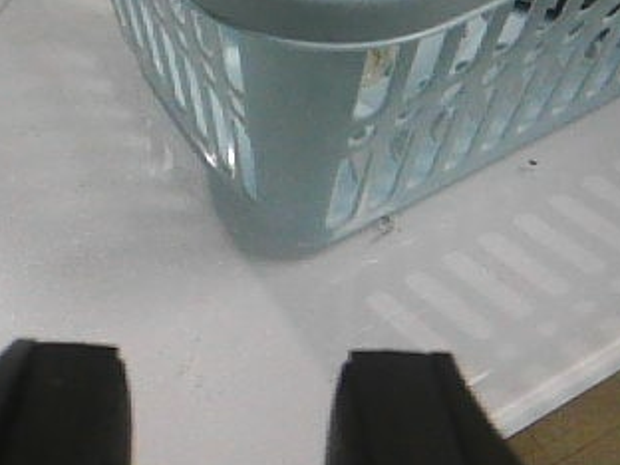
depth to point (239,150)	37.3 centimeters
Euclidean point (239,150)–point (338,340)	8.8 centimeters
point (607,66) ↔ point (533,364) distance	13.3 centimeters
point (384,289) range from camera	41.1 centimeters
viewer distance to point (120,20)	44.8 centimeters
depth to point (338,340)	39.8 centimeters
